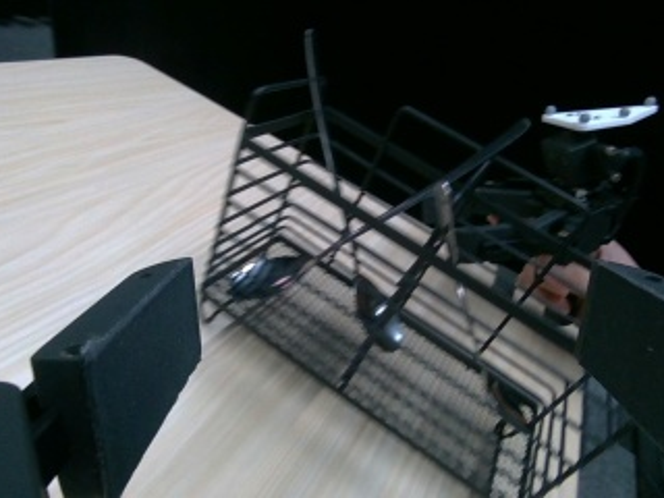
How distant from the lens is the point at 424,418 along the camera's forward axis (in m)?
0.266

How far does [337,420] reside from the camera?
24.9 centimetres

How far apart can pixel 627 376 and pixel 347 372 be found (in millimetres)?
177

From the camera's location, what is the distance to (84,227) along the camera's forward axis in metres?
0.305

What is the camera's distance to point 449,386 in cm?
29.0

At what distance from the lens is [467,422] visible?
0.893ft

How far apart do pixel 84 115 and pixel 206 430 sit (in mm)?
331

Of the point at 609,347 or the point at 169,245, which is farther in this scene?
the point at 169,245

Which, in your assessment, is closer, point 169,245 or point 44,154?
point 169,245

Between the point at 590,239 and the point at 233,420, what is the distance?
248 mm

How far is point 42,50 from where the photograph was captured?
1940 millimetres

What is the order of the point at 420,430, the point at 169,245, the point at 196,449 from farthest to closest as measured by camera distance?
1. the point at 169,245
2. the point at 420,430
3. the point at 196,449

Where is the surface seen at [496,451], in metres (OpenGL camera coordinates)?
(0.096, -0.118, -0.258)

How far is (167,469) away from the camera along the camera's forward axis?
0.203 meters

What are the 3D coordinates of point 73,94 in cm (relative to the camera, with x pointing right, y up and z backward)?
(-24.9, 14.9, -43.9)

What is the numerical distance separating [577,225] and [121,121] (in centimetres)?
39.8

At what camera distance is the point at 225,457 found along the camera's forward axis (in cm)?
21.5

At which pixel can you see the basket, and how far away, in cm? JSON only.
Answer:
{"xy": [376, 301], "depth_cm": 25.7}
